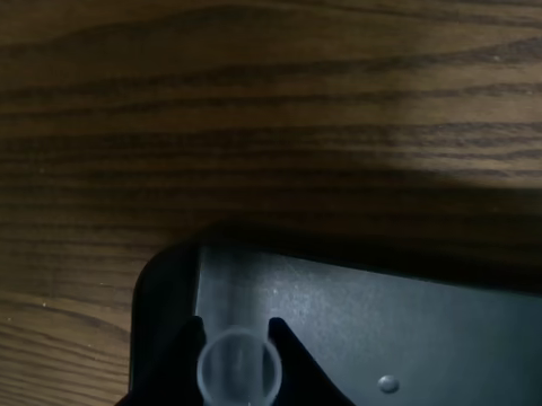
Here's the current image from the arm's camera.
In the comparison between point <81, 385> and point <93, 188>, the closer to the camera is point <93, 188>.
Of point <500, 350> and point <344, 34>, the lower depth value goes to point <344, 34>.
The distance separating point <93, 188> and point <344, 34> is roughly eleven centimetres.
The camera is separated from point <418, 102> by thirteen centimetres.
Measured from the camera, point <269, 114> is thirteen centimetres away.
